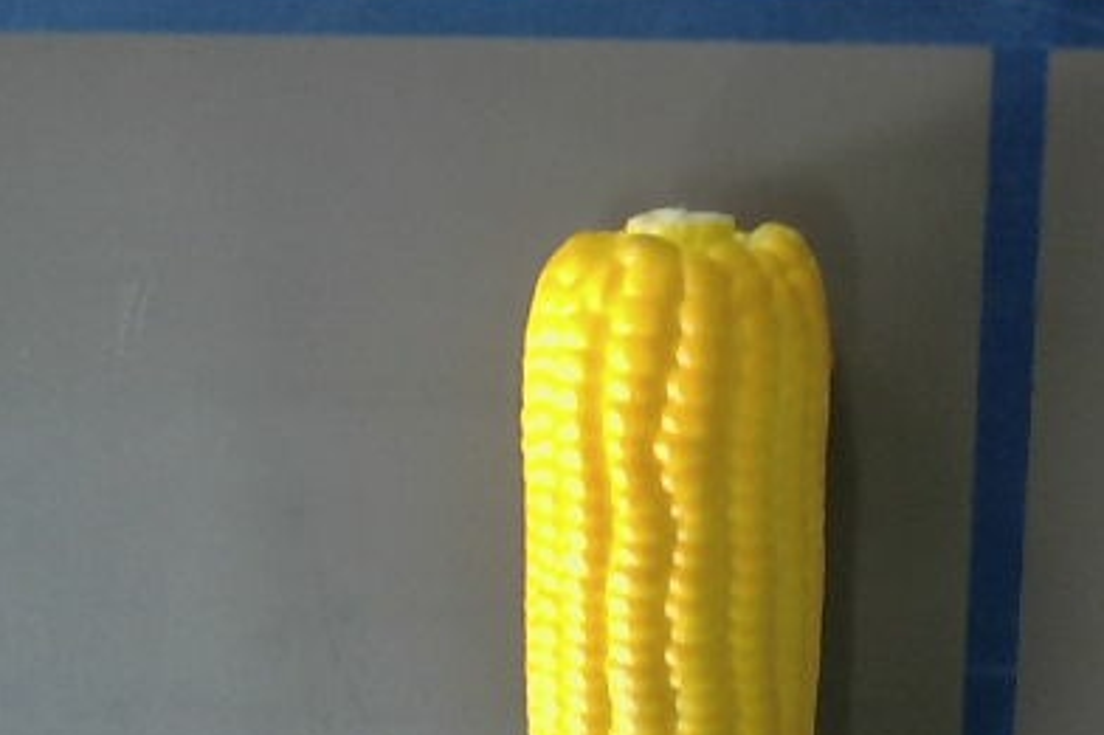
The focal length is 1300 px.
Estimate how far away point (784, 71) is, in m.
0.225
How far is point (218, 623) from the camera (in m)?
0.244
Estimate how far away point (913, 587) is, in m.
0.239
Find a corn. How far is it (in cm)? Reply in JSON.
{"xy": [674, 406], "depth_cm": 18.7}
